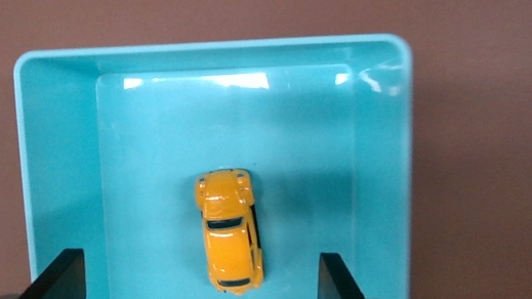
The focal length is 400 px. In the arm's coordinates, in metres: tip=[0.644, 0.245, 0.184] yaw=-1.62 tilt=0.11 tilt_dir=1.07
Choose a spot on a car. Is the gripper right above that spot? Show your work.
Car: at (222, 191)
Where the gripper would land: (234, 194)
Gap right in the picture ≈ -0.010 m
Gap up in the picture ≈ 0.003 m
Picture right, in the arm's axes = (cos(yaw), sin(yaw)) = (cos(-1.62), sin(-1.62)) = (-0.049, -0.999)
Picture up, in the arm's axes = (-sin(yaw), cos(yaw)) = (0.999, -0.049)
Move = gap right × picture right + gap up × picture up = -0.010 × (-0.049, -0.999) + 0.003 × (0.999, -0.049) = (0.003, 0.010) m
Target = tip + move = (0.644, 0.245) + (0.003, 0.010) = (0.647, 0.255) m
Length of the move = √(0.003² + 0.010²) = 0.010 m
Lined up (within 0.02 m)? 0.010 < 0.02, so yes
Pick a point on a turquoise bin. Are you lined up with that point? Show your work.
Turquoise bin: at (120, 125)
Where the gripper would land: (234, 194)
Gap right in the picture ≈ -0.101 m
Gap up in the picture ≈ 0.056 m
Picture right, in the arm's axes = (cos(yaw), sin(yaw)) = (cos(-1.62), sin(-1.62)) = (-0.049, -0.999)
Picture up, in the arm's axes = (-sin(yaw), cos(yaw)) = (0.999, -0.049)
Move = gap right × picture right + gap up × picture up = -0.101 × (-0.049, -0.999) + 0.056 × (0.999, -0.049) = (0.061, 0.098) m
Target = tip + move = (0.644, 0.245) + (0.061, 0.098) = (0.705, 0.343) m
Length of the move = √(0.061² + 0.098²) = 0.115 m
Lined up (within 0.02 m)? 0.115 ≥ 0.02, so no
